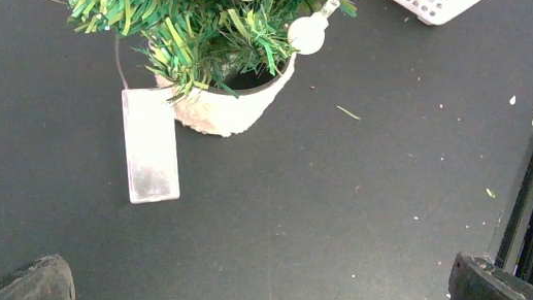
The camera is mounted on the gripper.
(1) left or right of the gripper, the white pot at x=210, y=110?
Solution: left
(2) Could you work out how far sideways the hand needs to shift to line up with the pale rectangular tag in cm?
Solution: 7.9 to the left
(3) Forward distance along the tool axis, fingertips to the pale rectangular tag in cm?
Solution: 17.7
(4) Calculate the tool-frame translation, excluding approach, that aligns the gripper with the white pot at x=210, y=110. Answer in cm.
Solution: 3.8 to the left / 3.3 down
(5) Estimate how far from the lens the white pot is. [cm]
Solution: 28.2
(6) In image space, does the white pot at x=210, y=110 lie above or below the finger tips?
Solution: above
